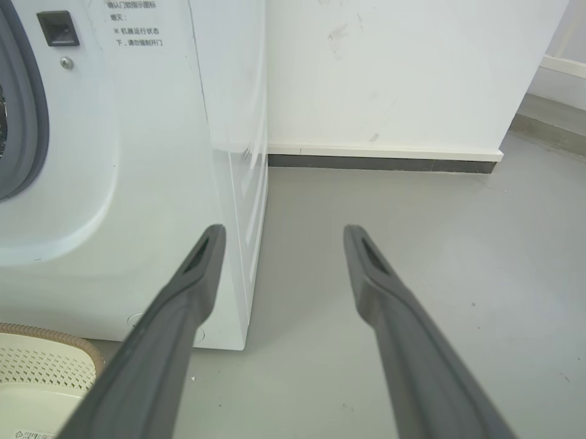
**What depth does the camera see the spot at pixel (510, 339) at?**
I'd say 55.4 cm.

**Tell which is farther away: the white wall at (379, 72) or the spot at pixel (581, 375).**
It's the white wall at (379, 72).

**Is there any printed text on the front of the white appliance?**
Yes, near the top.

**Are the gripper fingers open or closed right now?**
Open.

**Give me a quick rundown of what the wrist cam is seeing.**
A white front-loading machine, likely a washer, stands on the left with a cream perforated basket in front of it at the lower left. The floor is plain grey, with a white wall or panel with a dark base strip behind. Two grey gripper fingers reach in from the bottom.

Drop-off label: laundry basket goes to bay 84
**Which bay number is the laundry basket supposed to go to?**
Bay 84.

